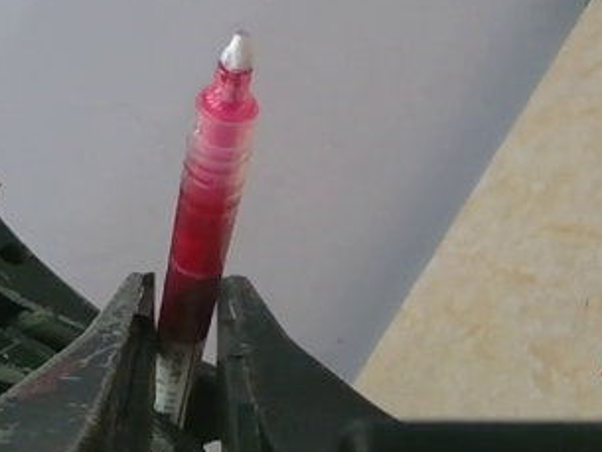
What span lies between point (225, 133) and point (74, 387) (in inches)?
1.59

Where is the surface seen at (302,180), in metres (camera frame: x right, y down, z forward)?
(0.000, -0.047, 0.807)

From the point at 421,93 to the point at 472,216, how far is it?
153 mm

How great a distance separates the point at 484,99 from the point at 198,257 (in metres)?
0.806

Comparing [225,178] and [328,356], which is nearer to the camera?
[225,178]

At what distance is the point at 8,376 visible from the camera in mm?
167

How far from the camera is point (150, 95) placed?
73.4 centimetres

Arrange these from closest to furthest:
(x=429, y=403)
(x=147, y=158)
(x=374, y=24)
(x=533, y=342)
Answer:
(x=533, y=342)
(x=429, y=403)
(x=147, y=158)
(x=374, y=24)

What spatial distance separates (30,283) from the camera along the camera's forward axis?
0.189 meters

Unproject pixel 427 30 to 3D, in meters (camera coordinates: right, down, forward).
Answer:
(0.135, -0.212, 0.852)

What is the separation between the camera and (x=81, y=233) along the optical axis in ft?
2.358

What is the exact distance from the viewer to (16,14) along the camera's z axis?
67.6cm

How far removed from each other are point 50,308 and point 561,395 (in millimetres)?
472

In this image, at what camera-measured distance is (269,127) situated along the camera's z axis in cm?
78.7

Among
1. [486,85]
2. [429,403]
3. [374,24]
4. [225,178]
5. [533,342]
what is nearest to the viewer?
[225,178]

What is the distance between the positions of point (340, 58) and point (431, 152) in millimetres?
148

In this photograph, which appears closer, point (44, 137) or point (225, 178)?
point (225, 178)

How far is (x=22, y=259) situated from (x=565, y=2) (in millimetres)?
859

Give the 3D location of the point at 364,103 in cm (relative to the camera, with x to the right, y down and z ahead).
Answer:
(6.5, -13.0, 82.8)

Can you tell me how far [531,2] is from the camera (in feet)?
2.963

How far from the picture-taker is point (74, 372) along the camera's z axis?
102mm

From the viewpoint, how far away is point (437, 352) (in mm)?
706

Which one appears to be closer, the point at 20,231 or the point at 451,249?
the point at 20,231
